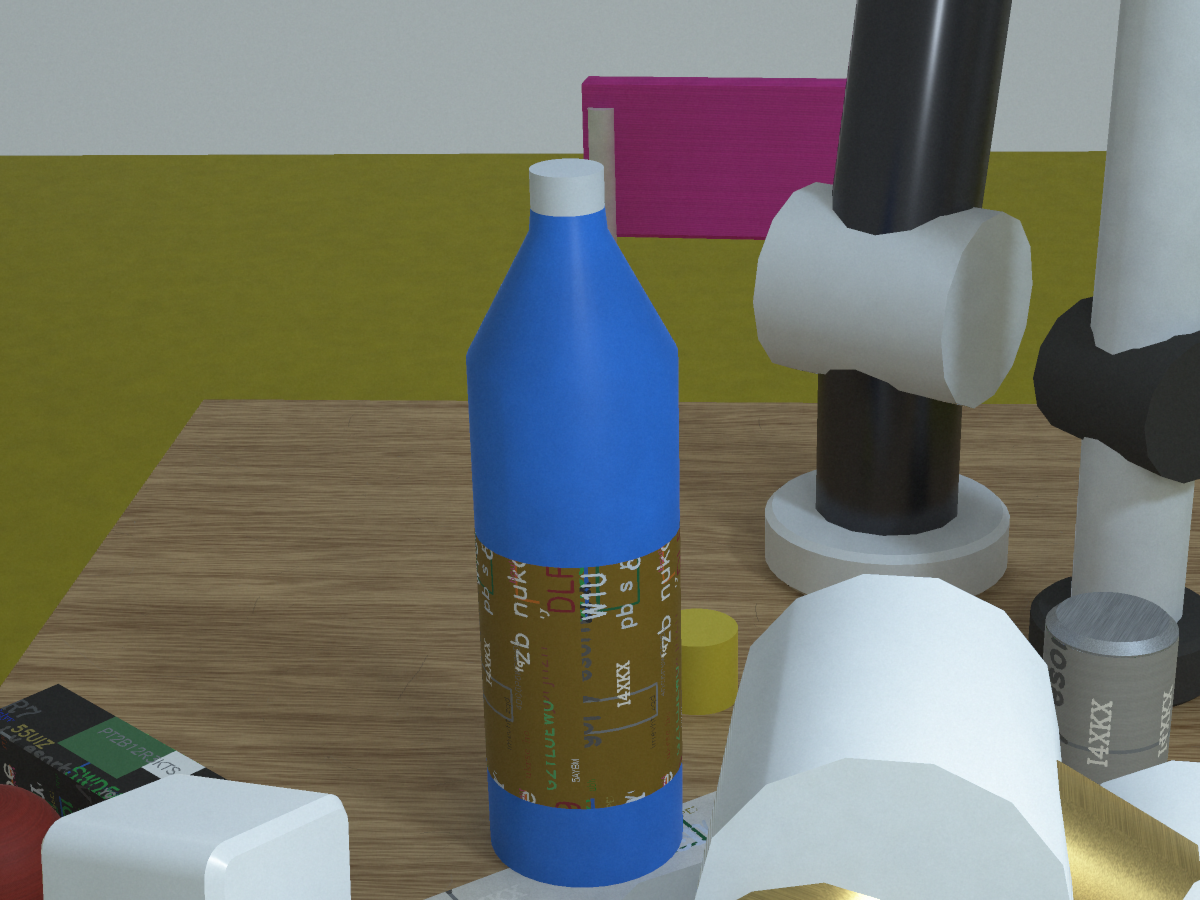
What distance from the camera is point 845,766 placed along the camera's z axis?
446 millimetres

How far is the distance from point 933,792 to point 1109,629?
0.404m

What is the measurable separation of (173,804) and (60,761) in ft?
1.420

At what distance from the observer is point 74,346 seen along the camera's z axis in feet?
13.152

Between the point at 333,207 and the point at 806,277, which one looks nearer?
the point at 806,277

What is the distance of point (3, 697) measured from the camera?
1.073m

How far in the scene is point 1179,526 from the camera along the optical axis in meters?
1.018

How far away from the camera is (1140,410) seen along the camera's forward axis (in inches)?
38.06

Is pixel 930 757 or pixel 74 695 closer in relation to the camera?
pixel 930 757

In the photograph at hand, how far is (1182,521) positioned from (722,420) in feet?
1.462

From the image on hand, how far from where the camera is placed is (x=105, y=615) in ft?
3.799

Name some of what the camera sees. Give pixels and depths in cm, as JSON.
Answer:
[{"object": "cylinder", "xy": [708, 661], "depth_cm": 102.8}]

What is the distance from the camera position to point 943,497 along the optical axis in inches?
45.28

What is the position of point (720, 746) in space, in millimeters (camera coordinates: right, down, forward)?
(59, 145, 1010)

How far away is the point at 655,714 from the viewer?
2.900ft

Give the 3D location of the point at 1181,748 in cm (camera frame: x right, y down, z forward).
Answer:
(28.2, 14.5, 99.8)

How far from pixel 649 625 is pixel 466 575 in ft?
1.128

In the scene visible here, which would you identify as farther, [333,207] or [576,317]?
[333,207]
